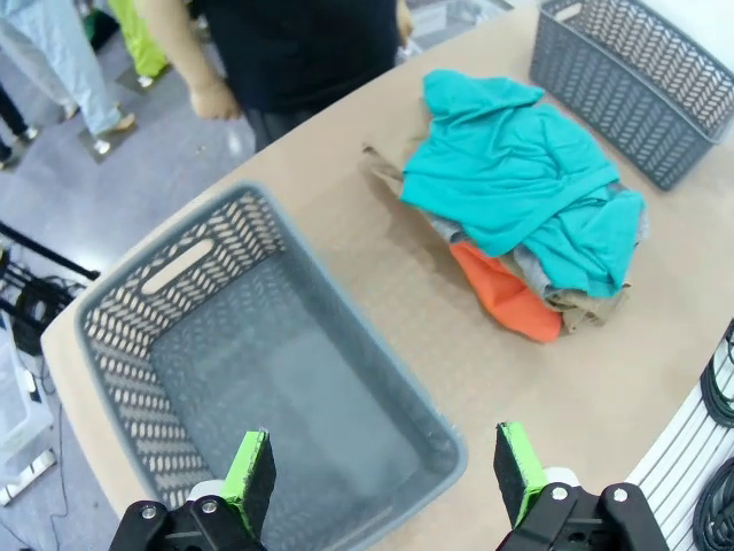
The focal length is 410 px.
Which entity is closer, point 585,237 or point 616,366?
point 585,237

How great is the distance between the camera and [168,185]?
1.56 meters

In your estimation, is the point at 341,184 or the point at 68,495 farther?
the point at 68,495

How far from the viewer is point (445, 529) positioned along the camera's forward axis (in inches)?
14.18

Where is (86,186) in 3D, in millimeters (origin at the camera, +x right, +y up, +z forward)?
(-1371, 514, 1611)

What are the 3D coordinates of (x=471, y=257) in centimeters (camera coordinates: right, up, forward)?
(10.4, 3.8, 42.3)

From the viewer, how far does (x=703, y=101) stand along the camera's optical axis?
46.0 cm

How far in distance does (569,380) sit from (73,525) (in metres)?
1.74

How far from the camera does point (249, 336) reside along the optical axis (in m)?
0.43

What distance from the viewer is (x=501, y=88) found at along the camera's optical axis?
1.286 ft

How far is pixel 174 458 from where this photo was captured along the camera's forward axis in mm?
336

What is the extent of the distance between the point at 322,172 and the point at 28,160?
7.935 feet

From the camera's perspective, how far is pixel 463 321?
426 millimetres

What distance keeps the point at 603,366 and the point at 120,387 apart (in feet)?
1.61

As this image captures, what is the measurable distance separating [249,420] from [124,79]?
238.5cm

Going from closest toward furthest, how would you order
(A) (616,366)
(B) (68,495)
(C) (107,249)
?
1. (A) (616,366)
2. (B) (68,495)
3. (C) (107,249)

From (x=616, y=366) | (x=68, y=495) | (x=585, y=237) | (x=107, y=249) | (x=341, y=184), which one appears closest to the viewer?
(x=585, y=237)

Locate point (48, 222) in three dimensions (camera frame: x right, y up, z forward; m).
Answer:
(-1.584, 0.351, 1.569)

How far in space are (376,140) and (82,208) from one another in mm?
1790

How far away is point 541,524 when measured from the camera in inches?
3.07

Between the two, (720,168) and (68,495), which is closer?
(720,168)

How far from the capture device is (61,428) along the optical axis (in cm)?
124.9

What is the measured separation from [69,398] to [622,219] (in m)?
0.65
